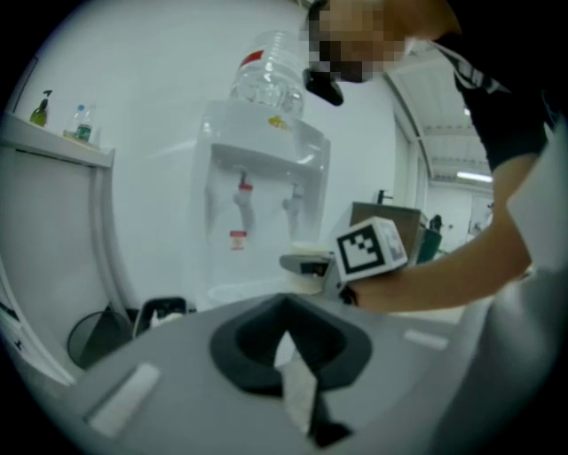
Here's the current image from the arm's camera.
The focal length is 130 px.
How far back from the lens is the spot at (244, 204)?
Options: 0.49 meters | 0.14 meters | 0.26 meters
0.26 meters

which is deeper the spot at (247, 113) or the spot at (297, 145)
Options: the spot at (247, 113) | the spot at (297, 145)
the spot at (297, 145)

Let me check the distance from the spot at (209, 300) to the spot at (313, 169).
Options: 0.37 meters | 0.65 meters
0.37 meters

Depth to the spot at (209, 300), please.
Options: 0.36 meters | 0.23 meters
0.23 meters

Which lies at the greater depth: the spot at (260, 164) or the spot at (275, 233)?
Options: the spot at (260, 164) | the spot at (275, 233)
the spot at (275, 233)

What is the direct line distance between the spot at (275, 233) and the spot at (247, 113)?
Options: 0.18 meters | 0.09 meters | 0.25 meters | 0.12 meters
0.25 meters

